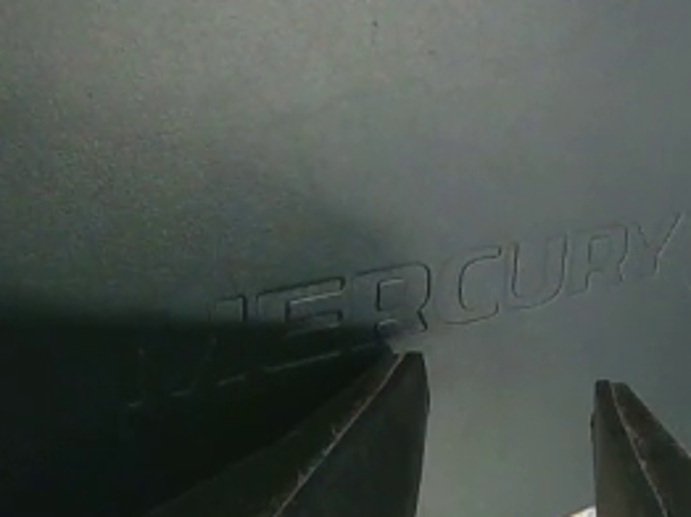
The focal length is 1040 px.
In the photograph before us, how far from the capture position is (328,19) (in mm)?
132

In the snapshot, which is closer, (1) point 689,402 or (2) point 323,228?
(2) point 323,228

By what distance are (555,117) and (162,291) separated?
0.067 m

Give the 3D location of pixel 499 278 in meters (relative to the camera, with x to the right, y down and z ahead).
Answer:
(0.024, 0.003, 0.161)

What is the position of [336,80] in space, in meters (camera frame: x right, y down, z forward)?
(-0.001, -0.023, 0.135)

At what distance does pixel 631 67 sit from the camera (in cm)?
16.6

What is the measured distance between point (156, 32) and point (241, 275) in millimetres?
32

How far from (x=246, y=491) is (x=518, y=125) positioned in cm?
7.6

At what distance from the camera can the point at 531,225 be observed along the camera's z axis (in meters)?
0.162

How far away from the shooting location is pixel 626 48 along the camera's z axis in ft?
0.538

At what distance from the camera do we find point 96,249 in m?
0.122

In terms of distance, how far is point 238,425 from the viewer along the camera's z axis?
0.139m

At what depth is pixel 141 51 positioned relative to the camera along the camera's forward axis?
0.119 metres

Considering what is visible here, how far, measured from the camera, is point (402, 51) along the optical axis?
5.49 inches

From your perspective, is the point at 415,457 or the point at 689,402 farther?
the point at 689,402

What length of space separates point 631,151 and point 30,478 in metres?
0.105

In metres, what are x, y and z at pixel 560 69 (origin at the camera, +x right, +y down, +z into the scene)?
(0.033, -0.029, 0.157)

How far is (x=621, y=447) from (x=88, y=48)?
7.2cm

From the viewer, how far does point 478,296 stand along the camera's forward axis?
0.159 meters

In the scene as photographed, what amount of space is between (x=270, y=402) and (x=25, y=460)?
3.2cm
